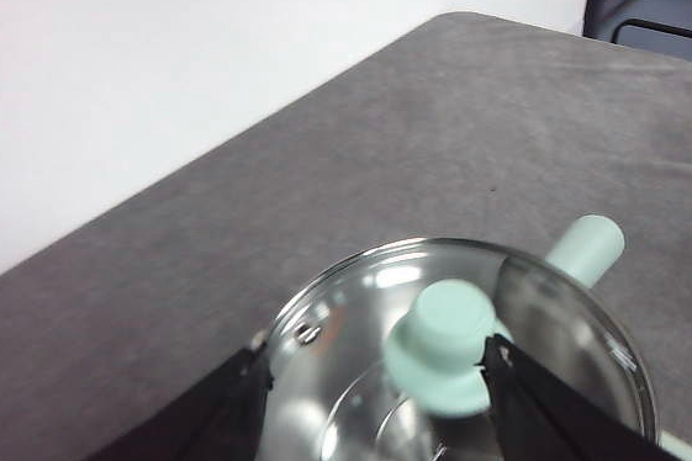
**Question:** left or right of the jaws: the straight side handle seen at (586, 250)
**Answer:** right

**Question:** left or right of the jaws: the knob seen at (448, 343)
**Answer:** right

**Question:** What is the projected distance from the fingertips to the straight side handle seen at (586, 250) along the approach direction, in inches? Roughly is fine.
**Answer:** 7 inches

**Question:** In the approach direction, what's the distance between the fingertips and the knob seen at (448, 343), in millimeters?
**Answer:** 62 millimeters

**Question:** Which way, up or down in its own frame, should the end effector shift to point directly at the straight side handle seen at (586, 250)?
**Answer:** down

